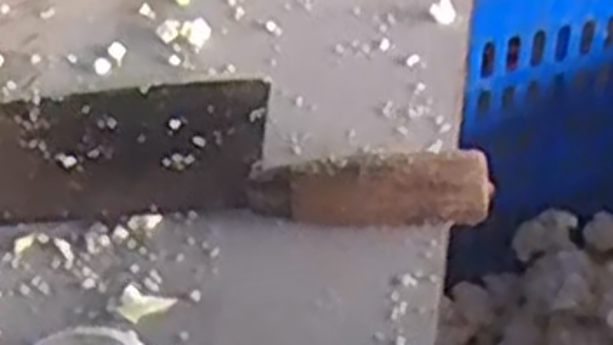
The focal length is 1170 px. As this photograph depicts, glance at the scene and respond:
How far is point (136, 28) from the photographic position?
0.604 metres

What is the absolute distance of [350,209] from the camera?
1.605 ft

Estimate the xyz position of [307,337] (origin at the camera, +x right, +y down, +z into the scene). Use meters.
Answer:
(0.000, 0.066, 0.470)

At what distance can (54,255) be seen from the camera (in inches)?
19.80

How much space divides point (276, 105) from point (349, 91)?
36 mm

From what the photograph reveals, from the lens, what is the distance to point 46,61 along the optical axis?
0.592 metres

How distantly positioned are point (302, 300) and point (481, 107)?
0.971ft

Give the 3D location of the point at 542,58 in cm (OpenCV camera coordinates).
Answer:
(14.4, -6.9, 71.9)

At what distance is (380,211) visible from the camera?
48.7 cm

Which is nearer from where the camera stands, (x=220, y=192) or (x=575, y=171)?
(x=220, y=192)

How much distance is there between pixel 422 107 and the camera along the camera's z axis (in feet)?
1.827

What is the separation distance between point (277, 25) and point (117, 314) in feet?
0.640

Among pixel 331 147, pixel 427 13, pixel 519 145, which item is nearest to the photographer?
pixel 331 147

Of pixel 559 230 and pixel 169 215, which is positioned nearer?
pixel 169 215

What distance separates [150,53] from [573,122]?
0.311m

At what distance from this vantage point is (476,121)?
2.462 ft

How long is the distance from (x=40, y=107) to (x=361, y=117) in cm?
15.3

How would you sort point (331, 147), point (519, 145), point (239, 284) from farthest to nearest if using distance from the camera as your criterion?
1. point (519, 145)
2. point (331, 147)
3. point (239, 284)

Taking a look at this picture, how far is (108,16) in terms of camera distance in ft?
2.002

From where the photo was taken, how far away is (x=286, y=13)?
2.009 ft

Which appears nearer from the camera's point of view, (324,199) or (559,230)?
(324,199)

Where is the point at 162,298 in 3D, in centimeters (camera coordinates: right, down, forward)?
(-6.0, 5.2, 48.3)

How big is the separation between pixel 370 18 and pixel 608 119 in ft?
0.792
